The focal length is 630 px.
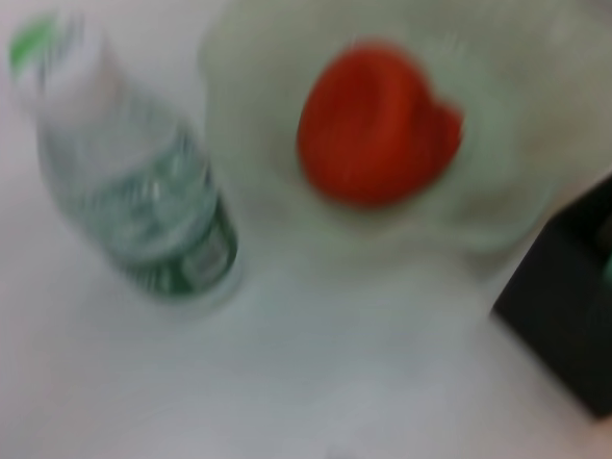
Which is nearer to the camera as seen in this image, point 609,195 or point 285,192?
point 609,195

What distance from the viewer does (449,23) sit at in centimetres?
39.2

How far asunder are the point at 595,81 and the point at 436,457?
0.248 meters

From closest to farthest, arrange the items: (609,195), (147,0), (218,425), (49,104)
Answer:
(49,104) → (609,195) → (218,425) → (147,0)

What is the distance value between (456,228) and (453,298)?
0.137 ft

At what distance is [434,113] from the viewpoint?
13.72 inches

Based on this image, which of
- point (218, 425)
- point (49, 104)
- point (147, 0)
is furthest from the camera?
point (147, 0)

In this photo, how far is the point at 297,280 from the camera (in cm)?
34.8

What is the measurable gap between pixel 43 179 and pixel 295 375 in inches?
7.84

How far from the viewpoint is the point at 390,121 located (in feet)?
1.024

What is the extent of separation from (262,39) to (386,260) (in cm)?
15.2

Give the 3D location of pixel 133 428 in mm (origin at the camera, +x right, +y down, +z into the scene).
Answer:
(-85, 98, 314)

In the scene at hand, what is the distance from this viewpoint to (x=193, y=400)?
1.047ft

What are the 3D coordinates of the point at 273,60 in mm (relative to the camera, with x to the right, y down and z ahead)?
(-20, -102, 385)

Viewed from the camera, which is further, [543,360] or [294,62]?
[294,62]

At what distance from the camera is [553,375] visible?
0.315m

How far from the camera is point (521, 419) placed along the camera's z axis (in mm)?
306

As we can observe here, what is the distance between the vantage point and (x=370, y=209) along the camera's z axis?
35.7cm

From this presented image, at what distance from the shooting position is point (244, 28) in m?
0.372

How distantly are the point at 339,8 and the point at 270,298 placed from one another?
7.21 inches

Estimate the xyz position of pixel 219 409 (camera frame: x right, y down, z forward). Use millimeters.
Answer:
(-43, 90, 316)

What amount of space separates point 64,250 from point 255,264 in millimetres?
111

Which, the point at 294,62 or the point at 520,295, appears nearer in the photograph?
the point at 520,295
